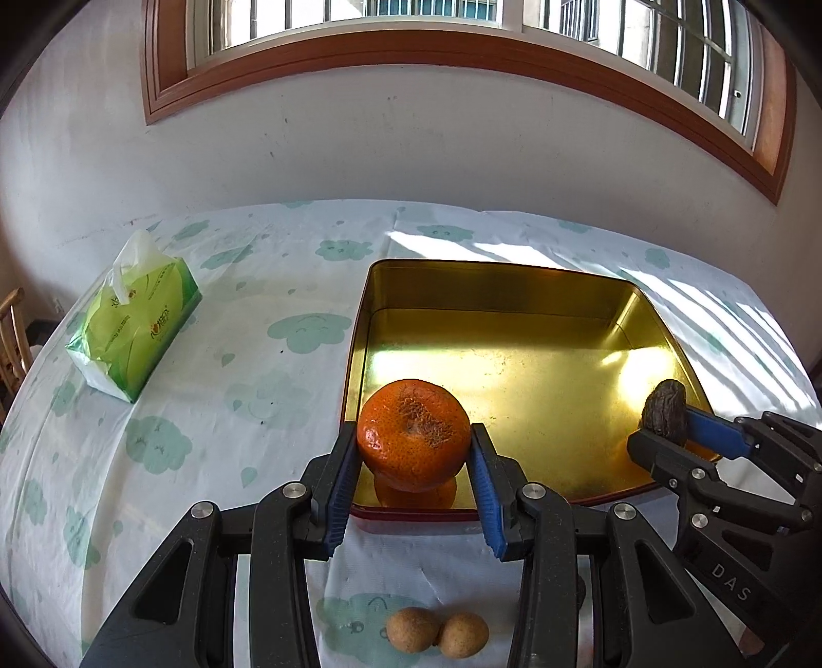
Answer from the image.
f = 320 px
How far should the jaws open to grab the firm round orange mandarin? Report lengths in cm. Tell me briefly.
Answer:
3.8 centimetres
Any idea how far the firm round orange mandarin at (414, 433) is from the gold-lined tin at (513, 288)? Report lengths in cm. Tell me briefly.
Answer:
18.4 centimetres
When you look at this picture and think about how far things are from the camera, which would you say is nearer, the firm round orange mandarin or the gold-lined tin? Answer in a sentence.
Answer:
The nearer one is the firm round orange mandarin.
